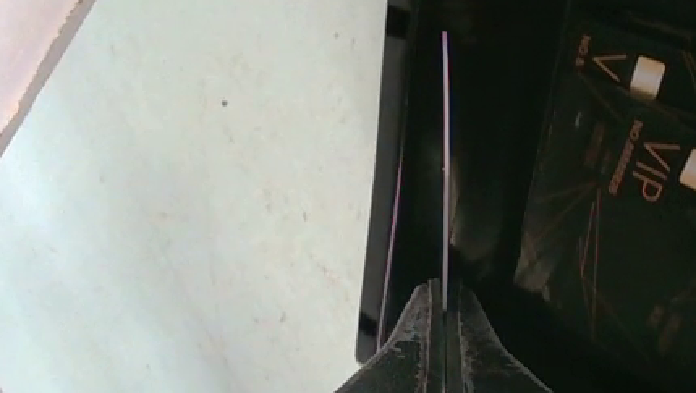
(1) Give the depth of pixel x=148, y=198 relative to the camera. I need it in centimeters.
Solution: 43.2cm or so.
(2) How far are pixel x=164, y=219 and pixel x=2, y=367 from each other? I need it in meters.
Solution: Just about 0.398m.
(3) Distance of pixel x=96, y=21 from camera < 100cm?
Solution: Yep.
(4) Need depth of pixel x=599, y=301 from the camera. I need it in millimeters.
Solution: 228mm or so.
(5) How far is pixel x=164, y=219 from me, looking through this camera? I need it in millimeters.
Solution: About 427mm.
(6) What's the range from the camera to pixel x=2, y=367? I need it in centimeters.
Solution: Depth: 71.9cm.
